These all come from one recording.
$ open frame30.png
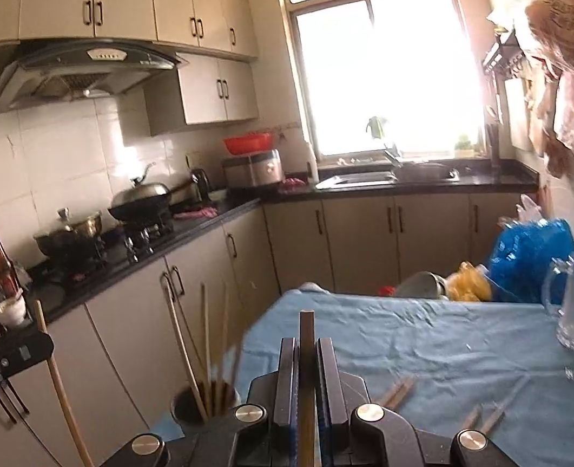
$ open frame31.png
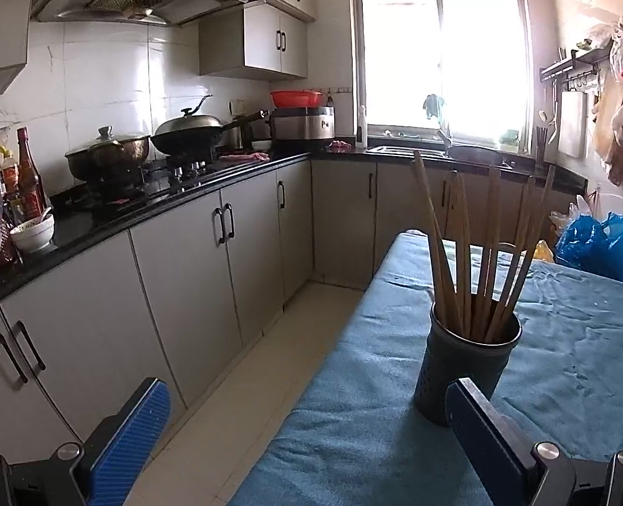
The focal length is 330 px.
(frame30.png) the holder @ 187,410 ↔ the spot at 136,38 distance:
151.6 centimeters
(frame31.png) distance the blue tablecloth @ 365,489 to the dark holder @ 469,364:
12.4 centimeters
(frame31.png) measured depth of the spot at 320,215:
180.1 centimeters
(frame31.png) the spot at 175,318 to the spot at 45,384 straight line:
47.0 centimeters
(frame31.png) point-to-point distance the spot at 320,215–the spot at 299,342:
71.5 centimeters
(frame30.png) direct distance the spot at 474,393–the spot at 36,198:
165.3 centimeters
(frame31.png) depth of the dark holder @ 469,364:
21.5 centimeters
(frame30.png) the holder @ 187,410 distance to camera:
34.1 centimeters
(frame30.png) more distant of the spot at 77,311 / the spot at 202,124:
the spot at 202,124
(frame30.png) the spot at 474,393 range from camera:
37.2 centimeters
